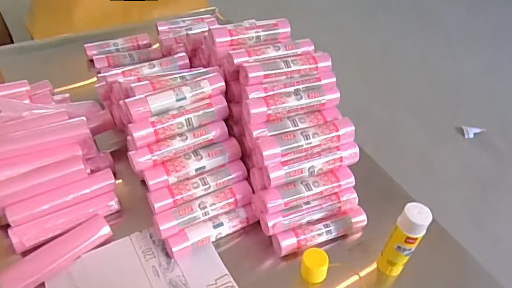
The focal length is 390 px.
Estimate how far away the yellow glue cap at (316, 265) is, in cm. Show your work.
Edge pixels: (314, 247), (314, 283)
Actual span ≈ 4.2 cm
Span in the image = 283 - 247 = 36 px
Distance = focal length * actual span / span in the image = 390 * 4.2 / 36 = 45.5 cm
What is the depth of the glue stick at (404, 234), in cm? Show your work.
Edge pixels: (422, 204), (386, 274)
Actual span ≈ 8.8 cm
Span in the image = sqrt((422 - 386)^2 + (274 - 204)^2) = 79 px
Distance = focal length * actual span / span in the image = 390 * 8.8 / 79 = 43.4 cm
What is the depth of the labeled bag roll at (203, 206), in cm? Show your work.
Edge pixels: (156, 228), (251, 189)
Actual span ≈ 12.2 cm
Span in the image = sqrt((251 - 156)^2 + (228 - 189)^2) = 103 px
Distance = focal length * actual span / span in the image = 390 * 12.2 / 103 = 46.2 cm
